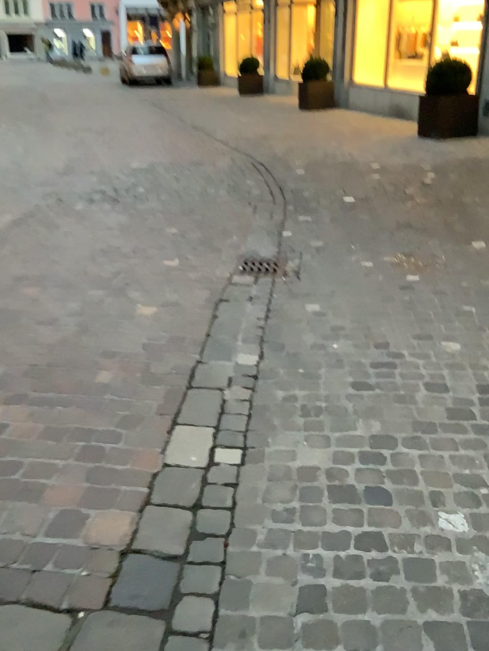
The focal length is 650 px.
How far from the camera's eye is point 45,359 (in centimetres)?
288

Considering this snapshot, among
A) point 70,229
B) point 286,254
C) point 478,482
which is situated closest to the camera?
point 478,482

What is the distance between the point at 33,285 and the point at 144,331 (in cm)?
97

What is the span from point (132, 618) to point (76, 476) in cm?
62

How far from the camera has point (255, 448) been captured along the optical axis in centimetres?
229

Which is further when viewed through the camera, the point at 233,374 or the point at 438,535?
the point at 233,374

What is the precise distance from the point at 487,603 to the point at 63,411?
5.15ft

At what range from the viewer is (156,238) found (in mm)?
4569

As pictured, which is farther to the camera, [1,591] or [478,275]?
[478,275]

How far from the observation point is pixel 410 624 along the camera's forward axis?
5.00 ft

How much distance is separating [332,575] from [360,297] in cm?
213

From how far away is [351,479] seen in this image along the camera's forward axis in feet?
6.86

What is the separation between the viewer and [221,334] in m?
3.19

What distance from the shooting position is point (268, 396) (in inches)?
103

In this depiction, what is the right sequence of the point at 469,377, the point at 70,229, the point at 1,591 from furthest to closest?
the point at 70,229 → the point at 469,377 → the point at 1,591

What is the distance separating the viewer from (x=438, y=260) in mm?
4203

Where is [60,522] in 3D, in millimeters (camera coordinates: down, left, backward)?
(562, 523, -1880)

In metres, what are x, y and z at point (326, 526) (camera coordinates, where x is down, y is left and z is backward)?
(0.57, -0.23, -1.89)

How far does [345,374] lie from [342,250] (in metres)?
1.76

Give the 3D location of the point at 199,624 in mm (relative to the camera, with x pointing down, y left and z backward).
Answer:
(707, 105, -1573)

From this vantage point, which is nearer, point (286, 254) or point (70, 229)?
point (286, 254)

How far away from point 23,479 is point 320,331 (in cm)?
163

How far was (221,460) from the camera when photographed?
221 cm
